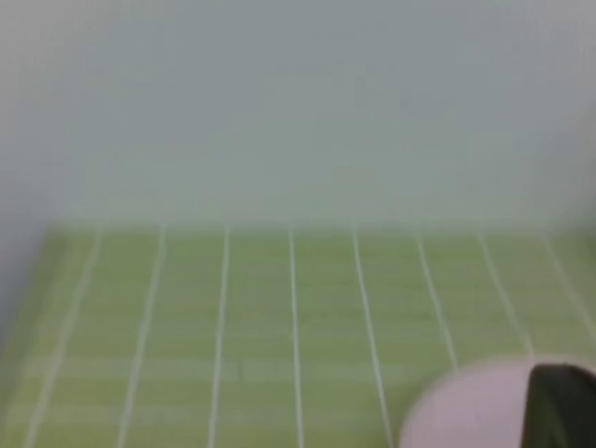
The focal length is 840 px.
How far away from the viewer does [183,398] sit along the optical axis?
19.56 inches

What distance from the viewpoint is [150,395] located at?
1.632 ft

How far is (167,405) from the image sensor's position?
490mm

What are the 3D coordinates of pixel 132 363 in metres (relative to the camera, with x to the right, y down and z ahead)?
(-0.102, 0.086, 0.521)

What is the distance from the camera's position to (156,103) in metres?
0.56

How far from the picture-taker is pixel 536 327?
0.58 meters

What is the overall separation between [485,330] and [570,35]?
0.20 metres

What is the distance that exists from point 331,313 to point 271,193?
97 mm

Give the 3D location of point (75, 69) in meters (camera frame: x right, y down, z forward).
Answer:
(-0.143, -0.099, 0.538)

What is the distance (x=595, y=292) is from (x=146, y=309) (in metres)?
0.32

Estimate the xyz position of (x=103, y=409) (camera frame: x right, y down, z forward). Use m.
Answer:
(-0.112, 0.106, 0.484)

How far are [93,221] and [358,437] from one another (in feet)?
0.83

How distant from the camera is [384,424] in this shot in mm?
489

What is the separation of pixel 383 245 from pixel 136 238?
189mm

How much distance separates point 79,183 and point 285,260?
160 millimetres

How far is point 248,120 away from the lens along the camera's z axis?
22.39 inches

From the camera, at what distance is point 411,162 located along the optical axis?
1.960ft

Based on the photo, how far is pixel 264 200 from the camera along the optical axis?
23.92 inches
